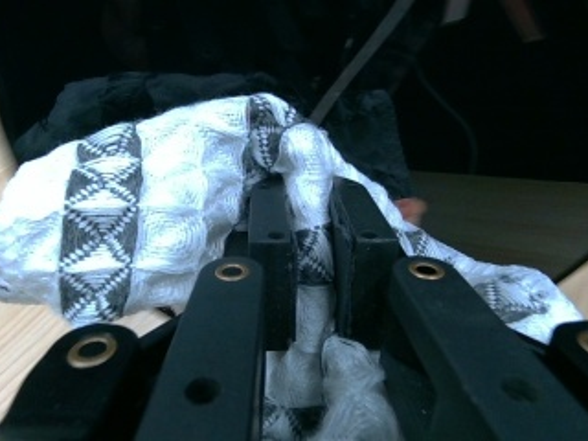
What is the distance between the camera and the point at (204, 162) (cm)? 9.8 cm
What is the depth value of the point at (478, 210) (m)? 0.222 m
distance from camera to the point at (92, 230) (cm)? 8.8 cm
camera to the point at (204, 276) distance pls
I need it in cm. 7.1 cm
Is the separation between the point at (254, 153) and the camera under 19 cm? Yes
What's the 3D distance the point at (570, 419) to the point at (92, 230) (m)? 0.090 m
